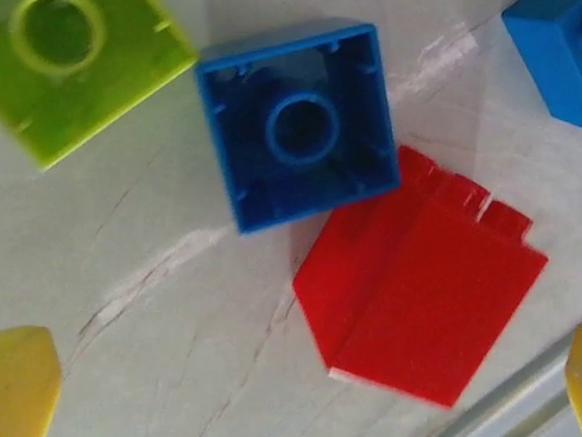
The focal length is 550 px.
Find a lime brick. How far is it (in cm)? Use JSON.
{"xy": [43, 20], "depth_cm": 8.7}
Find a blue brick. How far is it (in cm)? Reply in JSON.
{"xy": [295, 124], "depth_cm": 10.7}
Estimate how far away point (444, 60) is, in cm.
12.4
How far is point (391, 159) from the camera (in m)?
0.102
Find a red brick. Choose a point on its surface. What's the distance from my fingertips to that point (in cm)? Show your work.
Where the fingertips would meet: at (312, 354), depth ~ 9.3 cm
Red brick: at (420, 292), depth ~ 10.4 cm
Ahead = object depth - fingertip depth = 10.4 - 9.3 = 1.1 cm
Right of the fingertips ~ 2.1 cm
Down from the fingertips ~ -0.8 cm
Total distance = sqrt(ahead**2 + right**2 + down**2) = sqrt(1.1**2 + 2.1**2 + (-0.8)**2) = 2.5 cm
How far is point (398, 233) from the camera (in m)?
0.102
